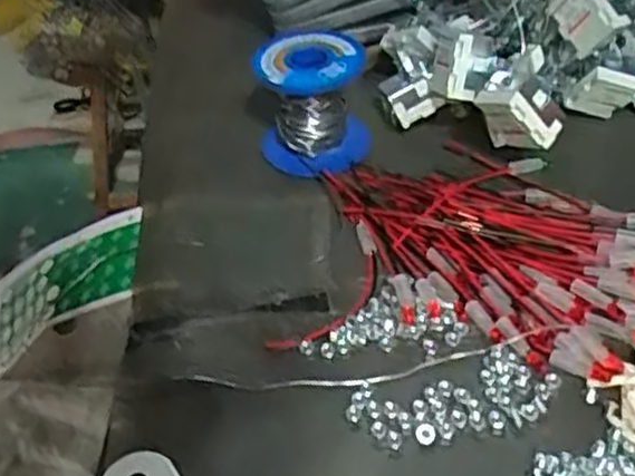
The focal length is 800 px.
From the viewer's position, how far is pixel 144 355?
36.7 centimetres

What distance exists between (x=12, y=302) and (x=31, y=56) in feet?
2.615

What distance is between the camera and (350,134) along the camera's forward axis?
0.475m

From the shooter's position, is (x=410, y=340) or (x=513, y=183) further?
(x=513, y=183)

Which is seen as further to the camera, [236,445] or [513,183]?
[513,183]

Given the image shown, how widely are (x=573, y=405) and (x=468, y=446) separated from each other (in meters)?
0.049

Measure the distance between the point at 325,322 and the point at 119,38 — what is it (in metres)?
0.875

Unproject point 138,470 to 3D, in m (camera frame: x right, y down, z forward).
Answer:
(-0.069, 0.090, 0.310)

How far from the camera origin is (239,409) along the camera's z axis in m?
0.343

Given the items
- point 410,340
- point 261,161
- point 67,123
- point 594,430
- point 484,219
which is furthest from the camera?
point 67,123

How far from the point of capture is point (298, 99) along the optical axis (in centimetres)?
43.4

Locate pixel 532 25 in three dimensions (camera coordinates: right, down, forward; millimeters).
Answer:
(125, -123, 458)

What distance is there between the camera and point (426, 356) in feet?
1.170

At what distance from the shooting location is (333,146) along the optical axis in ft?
1.532

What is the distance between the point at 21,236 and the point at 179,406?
1.364 metres

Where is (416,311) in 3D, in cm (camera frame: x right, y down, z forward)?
(4.6, 3.4, 37.1)

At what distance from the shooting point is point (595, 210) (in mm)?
408

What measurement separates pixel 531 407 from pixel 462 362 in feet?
0.115

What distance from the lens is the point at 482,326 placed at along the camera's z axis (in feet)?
1.191

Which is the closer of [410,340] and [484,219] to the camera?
[410,340]

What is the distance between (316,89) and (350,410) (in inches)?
7.06

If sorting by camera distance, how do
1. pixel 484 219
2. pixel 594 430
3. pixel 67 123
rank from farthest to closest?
pixel 67 123, pixel 484 219, pixel 594 430

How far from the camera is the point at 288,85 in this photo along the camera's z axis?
1.398 ft
